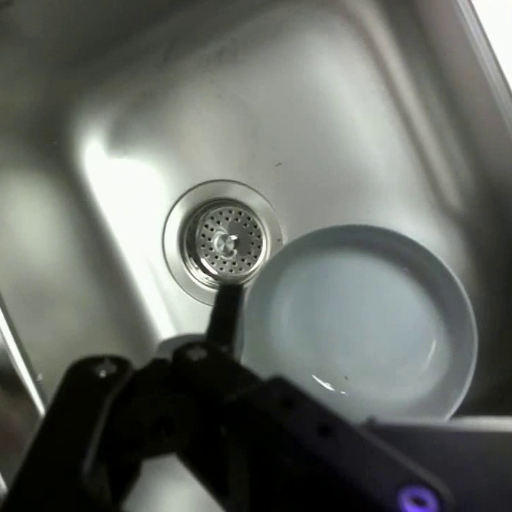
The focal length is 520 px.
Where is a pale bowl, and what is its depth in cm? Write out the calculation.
Position in the image: (360, 321)
Endpoints: (264, 271), (474, 372)
Span in the image = √((474 − 264)² + (372 − 271)²) = 233 px
Physical span ≈ 17.8 cm
Distance = focal length × physical span / span in the image = 520 × 17.8 / 233 = 39.7 cm
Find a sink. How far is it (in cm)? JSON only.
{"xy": [328, 121], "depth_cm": 44.3}
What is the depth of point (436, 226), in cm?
42.9
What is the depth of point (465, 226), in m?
0.42
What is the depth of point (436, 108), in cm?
40.9
